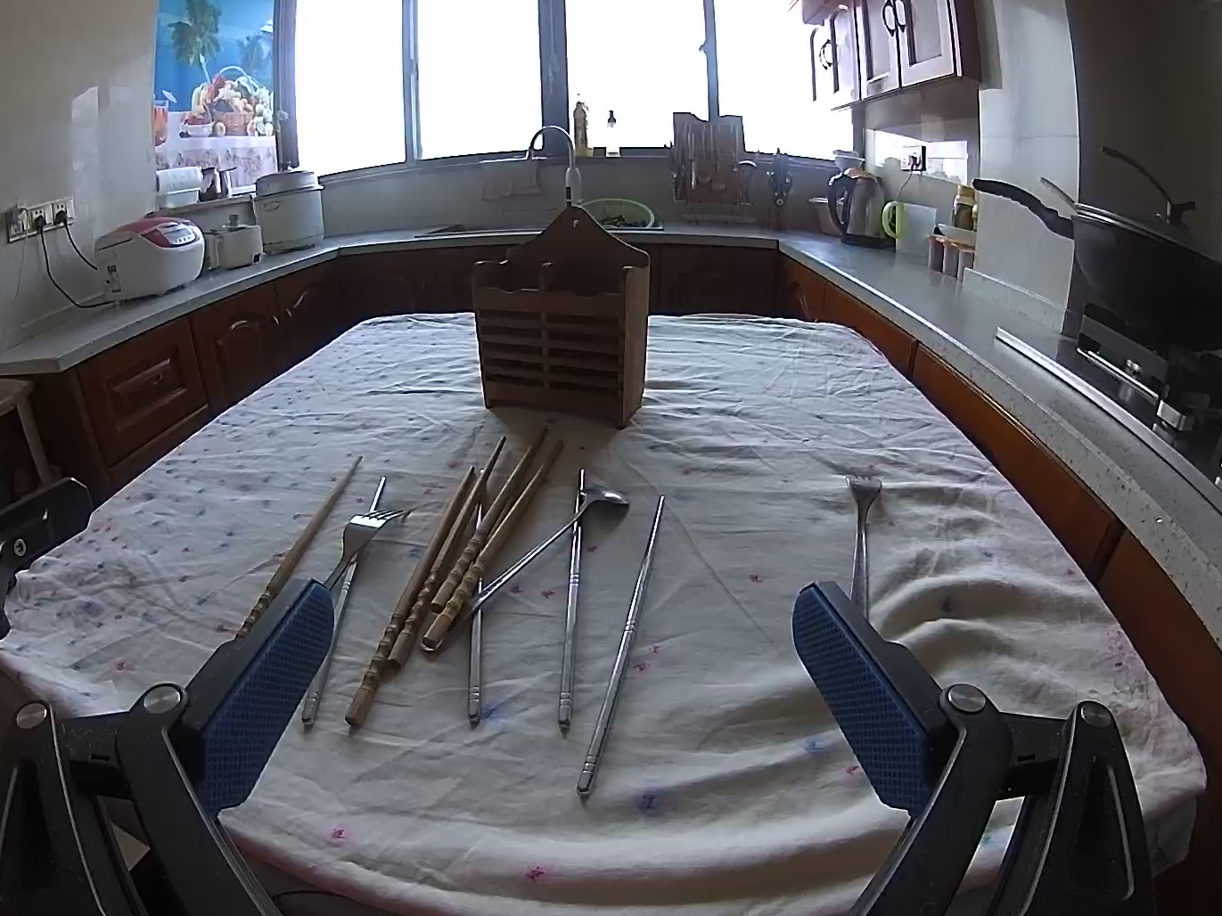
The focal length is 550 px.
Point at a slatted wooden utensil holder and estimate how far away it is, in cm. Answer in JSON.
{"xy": [561, 311], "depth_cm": 46.1}
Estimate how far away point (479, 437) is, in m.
0.468
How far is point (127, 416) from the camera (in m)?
0.910
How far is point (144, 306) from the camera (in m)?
1.055
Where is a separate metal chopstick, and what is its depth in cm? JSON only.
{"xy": [641, 581], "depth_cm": 29.6}
